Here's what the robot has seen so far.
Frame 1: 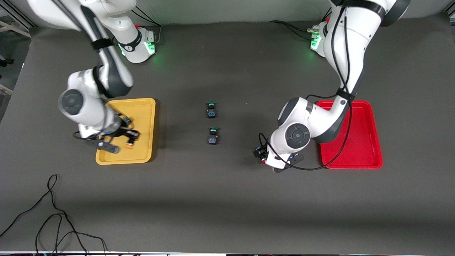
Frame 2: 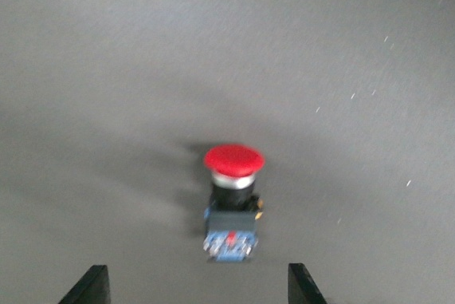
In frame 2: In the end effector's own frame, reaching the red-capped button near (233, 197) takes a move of two centimetres right, four centimetres up and five centimetres forward.
